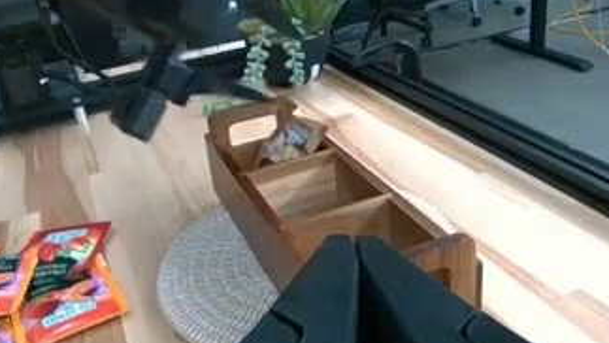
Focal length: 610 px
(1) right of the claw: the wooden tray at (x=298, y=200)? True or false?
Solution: false
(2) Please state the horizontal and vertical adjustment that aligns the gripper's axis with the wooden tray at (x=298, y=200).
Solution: left 0.6 inches / down 4.7 inches
